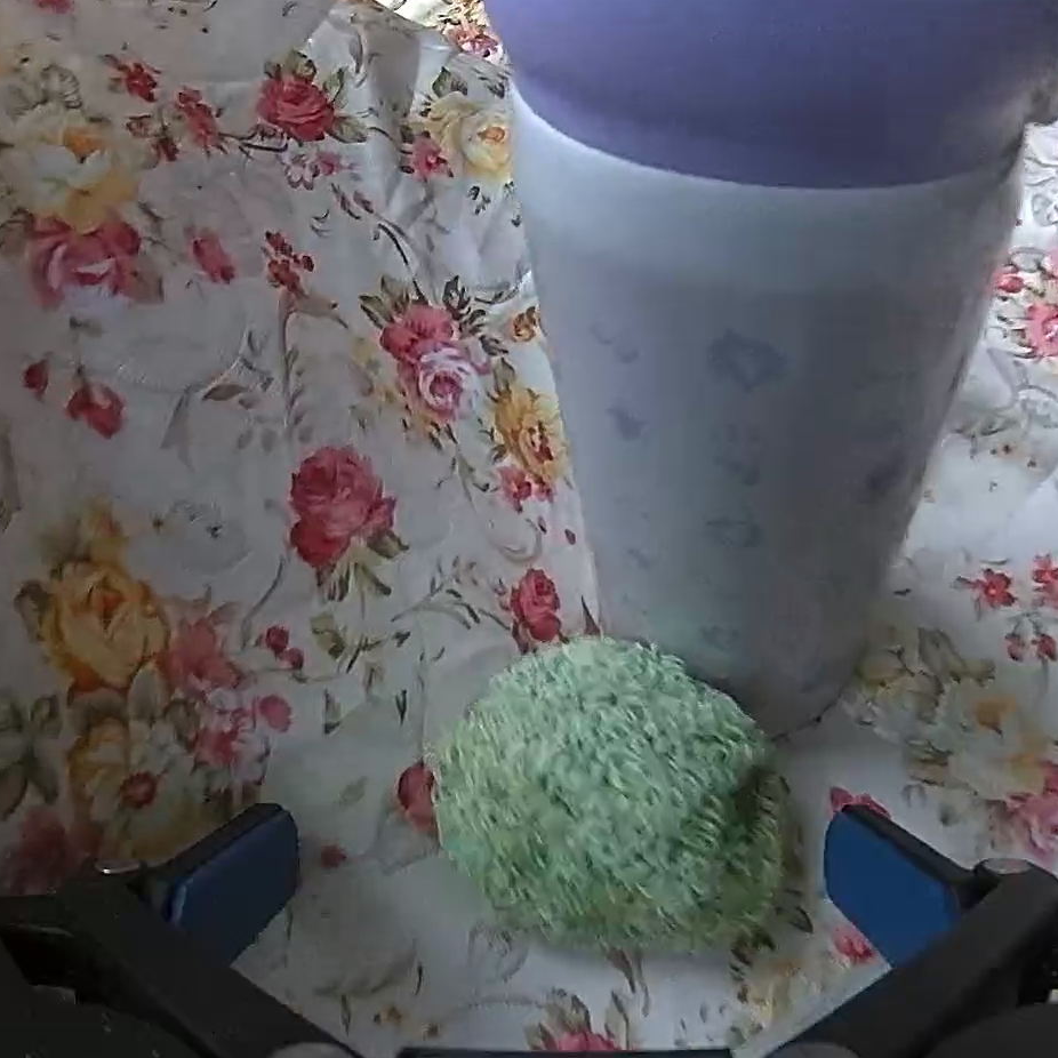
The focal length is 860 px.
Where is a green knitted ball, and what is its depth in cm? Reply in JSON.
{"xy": [612, 801], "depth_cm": 13.2}
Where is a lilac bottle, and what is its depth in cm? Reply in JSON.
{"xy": [777, 85], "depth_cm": 5.6}
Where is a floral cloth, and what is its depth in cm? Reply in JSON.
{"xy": [104, 440], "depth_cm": 12.2}
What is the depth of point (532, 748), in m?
0.135
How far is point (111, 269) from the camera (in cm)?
12.6
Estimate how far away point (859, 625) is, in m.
0.154
